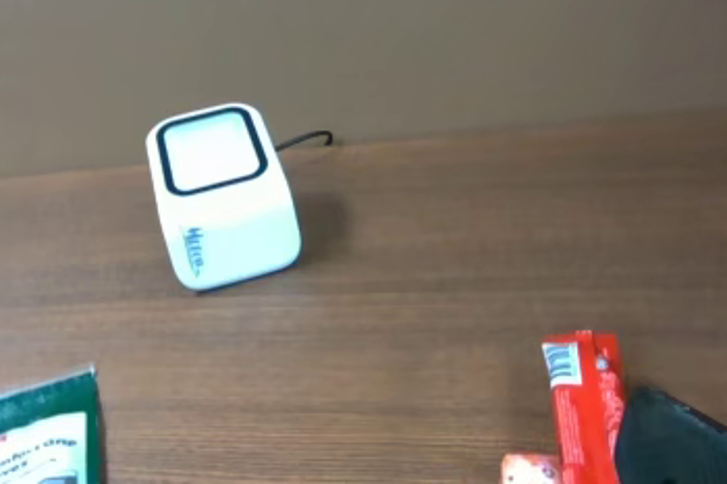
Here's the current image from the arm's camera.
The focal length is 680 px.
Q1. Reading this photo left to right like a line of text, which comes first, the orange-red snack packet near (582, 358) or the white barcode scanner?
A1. The white barcode scanner

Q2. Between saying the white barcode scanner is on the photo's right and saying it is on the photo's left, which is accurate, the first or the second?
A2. The second

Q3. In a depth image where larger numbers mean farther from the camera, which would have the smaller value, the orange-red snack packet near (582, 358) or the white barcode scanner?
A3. The orange-red snack packet

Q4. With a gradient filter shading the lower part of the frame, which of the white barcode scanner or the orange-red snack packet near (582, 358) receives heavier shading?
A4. The orange-red snack packet

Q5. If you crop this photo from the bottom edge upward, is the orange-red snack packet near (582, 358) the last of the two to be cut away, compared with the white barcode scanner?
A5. No

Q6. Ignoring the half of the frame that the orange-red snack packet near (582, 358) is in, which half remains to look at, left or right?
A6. Left

